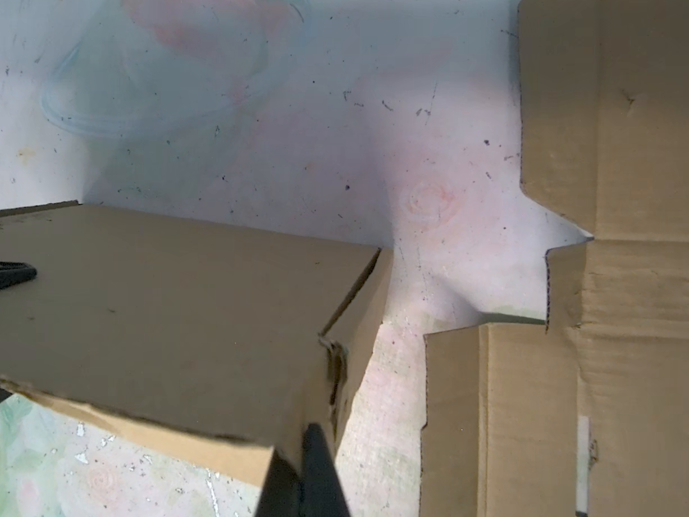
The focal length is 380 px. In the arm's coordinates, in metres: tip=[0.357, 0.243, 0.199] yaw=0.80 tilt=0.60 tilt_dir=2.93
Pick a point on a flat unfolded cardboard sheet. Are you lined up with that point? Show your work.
Flat unfolded cardboard sheet: at (682, 167)
Where the gripper would land if lowered straight down: (322, 400)
Offset right in the picture ~ 0.169 m
Offset up in the picture ~ 0.086 m
Picture right, in the arm's axes = (cos(yaw), sin(yaw)) = (cos(0.80), sin(0.80)) = (0.697, 0.717)
Picture up, in the arm's axes = (-sin(yaw), cos(yaw)) = (-0.717, 0.697)
Move = offset right * picture right + offset up * picture up = 0.169 * (0.697, 0.717) + 0.086 * (-0.717, 0.697) = (0.056, 0.181) m
New position = tip + move = (0.357, 0.243) + (0.056, 0.181) = (0.413, 0.424) m
Length of the move = sqrt(0.056**2 + 0.181**2) = 0.189 m
Lined up (within 0.02 m)? 0.189 >= 0.02, so no
